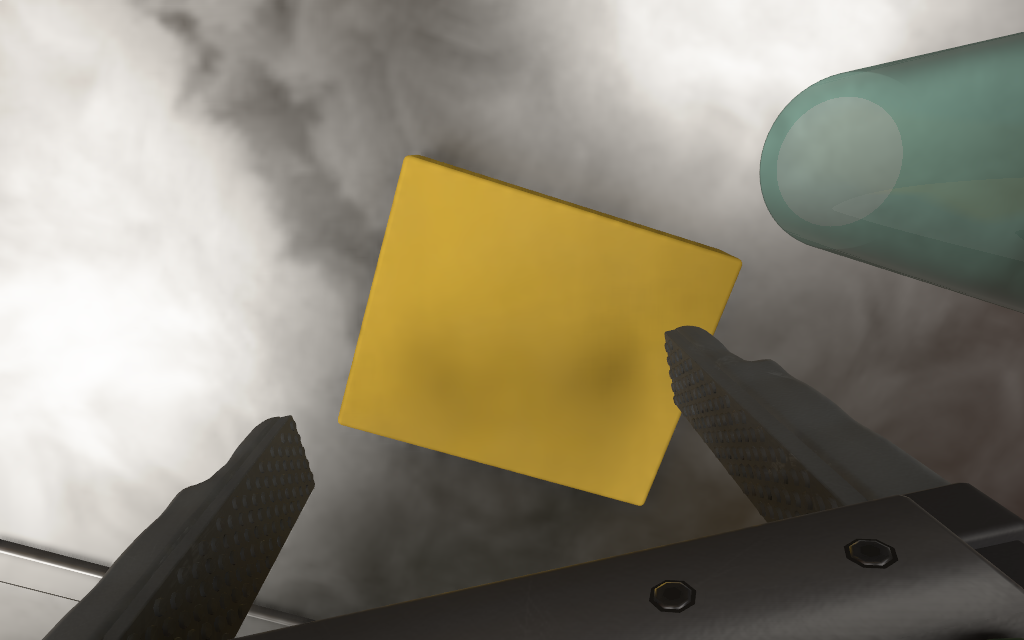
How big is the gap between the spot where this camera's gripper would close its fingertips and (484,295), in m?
0.045

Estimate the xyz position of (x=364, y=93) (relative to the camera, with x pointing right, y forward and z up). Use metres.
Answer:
(-0.052, 0.218, 0.080)

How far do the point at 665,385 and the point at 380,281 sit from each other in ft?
0.352

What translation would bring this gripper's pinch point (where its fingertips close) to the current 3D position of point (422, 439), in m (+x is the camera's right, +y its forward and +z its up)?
(-0.025, 0.043, -0.017)

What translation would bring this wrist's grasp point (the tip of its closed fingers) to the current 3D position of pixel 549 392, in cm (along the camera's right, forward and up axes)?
(2.1, 3.9, 0.0)

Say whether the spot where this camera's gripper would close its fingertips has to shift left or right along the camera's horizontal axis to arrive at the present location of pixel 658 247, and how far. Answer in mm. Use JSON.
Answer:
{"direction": "right", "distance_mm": 57}

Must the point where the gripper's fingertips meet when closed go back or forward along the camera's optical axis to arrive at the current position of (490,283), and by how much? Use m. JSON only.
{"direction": "forward", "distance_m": 0.028}

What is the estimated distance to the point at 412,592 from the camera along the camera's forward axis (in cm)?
27.3

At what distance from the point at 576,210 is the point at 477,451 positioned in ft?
0.310

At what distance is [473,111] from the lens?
8.65 inches

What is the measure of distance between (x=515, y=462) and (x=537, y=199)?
97 millimetres

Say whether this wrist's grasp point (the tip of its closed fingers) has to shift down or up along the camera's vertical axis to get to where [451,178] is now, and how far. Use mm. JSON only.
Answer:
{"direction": "up", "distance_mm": 73}

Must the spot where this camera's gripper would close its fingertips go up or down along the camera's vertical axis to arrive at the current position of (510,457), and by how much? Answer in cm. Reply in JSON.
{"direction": "down", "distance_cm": 2.4}

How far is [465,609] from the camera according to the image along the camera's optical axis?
6.9 centimetres

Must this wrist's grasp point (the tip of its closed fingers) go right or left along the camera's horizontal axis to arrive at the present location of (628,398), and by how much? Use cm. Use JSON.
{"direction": "right", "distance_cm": 5.0}

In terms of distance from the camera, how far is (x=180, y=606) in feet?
0.368

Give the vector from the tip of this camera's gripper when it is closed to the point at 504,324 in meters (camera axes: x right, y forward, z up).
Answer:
(0.005, 0.032, 0.025)

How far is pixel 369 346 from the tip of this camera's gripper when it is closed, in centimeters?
5.7

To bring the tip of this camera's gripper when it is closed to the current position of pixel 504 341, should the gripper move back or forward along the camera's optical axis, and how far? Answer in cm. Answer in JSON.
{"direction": "forward", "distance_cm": 3.3}

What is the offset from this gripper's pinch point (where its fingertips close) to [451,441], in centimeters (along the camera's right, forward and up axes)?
(-1.5, 4.3, -1.8)
